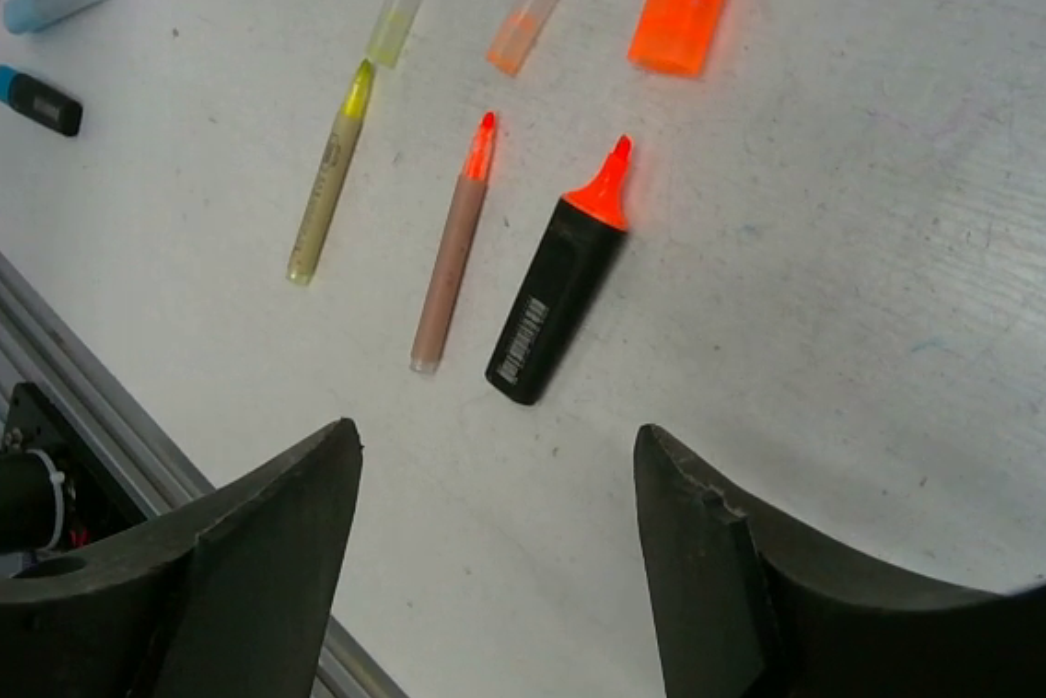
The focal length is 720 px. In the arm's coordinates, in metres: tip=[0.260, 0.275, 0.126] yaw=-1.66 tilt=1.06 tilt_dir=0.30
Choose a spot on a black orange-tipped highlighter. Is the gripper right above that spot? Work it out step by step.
Black orange-tipped highlighter: pixel (588, 225)
Where the gripper would land: (693, 425)
Error right in the image ≈ -0.029 m
Error up in the image ≈ 0.067 m
Image right, in the arm's axes = (cos(yaw), sin(yaw)) = (cos(-1.66), sin(-1.66)) = (-0.089, -0.996)
Image up, in the arm's axes = (-sin(yaw), cos(yaw)) = (0.996, -0.089)
Move = error right × image right + error up × image up = -0.029 × (-0.089, -0.996) + 0.067 × (0.996, -0.089) = (0.069, 0.023) m
Target = tip + move = (0.260, 0.275) + (0.069, 0.023) = (0.329, 0.298) m
Distance to move = √(0.069² + 0.023²) = 0.073 m
Lined up (within 0.02 m)? 0.073 ≥ 0.02, so no
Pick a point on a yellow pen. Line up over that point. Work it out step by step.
Yellow pen: pixel (347, 127)
Where the gripper would land: (693, 425)
Error right in the image ≈ -0.154 m
Error up in the image ≈ 0.128 m
Image right, in the arm's axes = (cos(yaw), sin(yaw)) = (cos(-1.66), sin(-1.66)) = (-0.089, -0.996)
Image up, in the arm's axes = (-sin(yaw), cos(yaw)) = (0.996, -0.089)
Move = error right × image right + error up × image up = -0.154 × (-0.089, -0.996) + 0.128 × (0.996, -0.089) = (0.141, 0.142) m
Target = tip + move = (0.260, 0.275) + (0.141, 0.142) = (0.401, 0.417) m
Distance to move = √(0.141² + 0.142²) = 0.200 m
Lined up already (within 0.02 m)? 0.200 ≥ 0.02, so no
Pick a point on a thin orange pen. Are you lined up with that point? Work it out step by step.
Thin orange pen: pixel (474, 179)
Where the gripper would land: (693, 425)
Error right in the image ≈ -0.084 m
Error up in the image ≈ 0.093 m
Image right, in the arm's axes = (cos(yaw), sin(yaw)) = (cos(-1.66), sin(-1.66)) = (-0.089, -0.996)
Image up, in the arm's axes = (-sin(yaw), cos(yaw)) = (0.996, -0.089)
Move = error right × image right + error up × image up = -0.084 × (-0.089, -0.996) + 0.093 × (0.996, -0.089) = (0.100, 0.075) m
Target = tip + move = (0.260, 0.275) + (0.100, 0.075) = (0.360, 0.350) m
Distance to move = √(0.100² + 0.075²) = 0.125 m
Lined up (within 0.02 m)? 0.125 ≥ 0.02, so no
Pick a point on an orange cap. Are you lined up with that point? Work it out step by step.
Orange cap: pixel (674, 32)
Where the gripper would land: (693, 425)
Error right in the image ≈ 0.002 m
Error up in the image ≈ 0.126 m
Image right, in the arm's axes = (cos(yaw), sin(yaw)) = (cos(-1.66), sin(-1.66)) = (-0.089, -0.996)
Image up, in the arm's axes = (-sin(yaw), cos(yaw)) = (0.996, -0.089)
Move = error right × image right + error up × image up = 0.002 × (-0.089, -0.996) + 0.126 × (0.996, -0.089) = (0.125, -0.013) m
Target = tip + move = (0.260, 0.275) + (0.125, -0.013) = (0.385, 0.262) m
Distance to move = √(0.125² + (-0.013)²) = 0.126 m
Lined up (within 0.02 m)? 0.126 ≥ 0.02, so no
